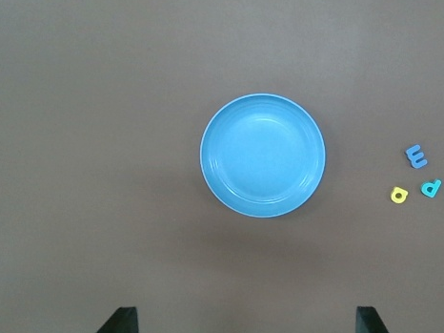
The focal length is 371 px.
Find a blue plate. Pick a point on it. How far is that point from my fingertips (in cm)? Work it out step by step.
Where the fingertips would meet: pixel (248, 314), depth ≈ 16.4 cm
Blue plate: pixel (261, 154), depth ≈ 60.0 cm
Ahead = object depth - fingertip depth = 60.0 - 16.4 = 43.6 cm
Right of the fingertips ≈ -0.6 cm
Down from the fingertips ≈ -9.4 cm
Distance = sqrt(ahead^2 + right^2 + down^2) = sqrt(43.6^2 + (-0.6)^2 + (-9.4)^2) = 44.6 cm
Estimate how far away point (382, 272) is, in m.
0.642
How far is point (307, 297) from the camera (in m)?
0.653
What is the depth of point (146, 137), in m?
0.605
